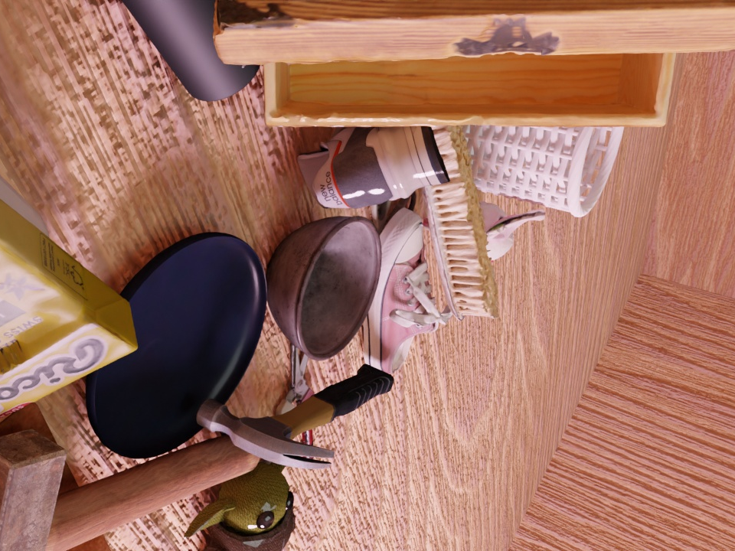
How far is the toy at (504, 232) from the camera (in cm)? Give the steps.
Edges: (480, 212), (544, 212)
Physical span across the view ≈ 9.2 cm
Span in pixels = 544 − 480 = 64 px
Focal length ≈ 700 px
Depth = focal length × physical span ÷ span in pixels = 700 × 9.2 ÷ 64 = 100.6 cm
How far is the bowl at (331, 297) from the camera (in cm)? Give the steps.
Edges: (323, 218), (323, 359)
Physical span across the view ≈ 13.9 cm
Span in pixels = 359 − 218 = 141 px
Depth = focal length × physical span ÷ span in pixels = 700 × 13.9 ÷ 141 = 69.0 cm
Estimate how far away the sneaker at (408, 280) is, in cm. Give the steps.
Edges: (417, 213), (389, 373)
Physical span across the view ≈ 20.0 cm
Span in pixels = √((417 − 389)² + (373 − 213)²) = 162 px
Depth = focal length × physical span ÷ span in pixels = 700 × 20.0 ÷ 162 = 86.4 cm
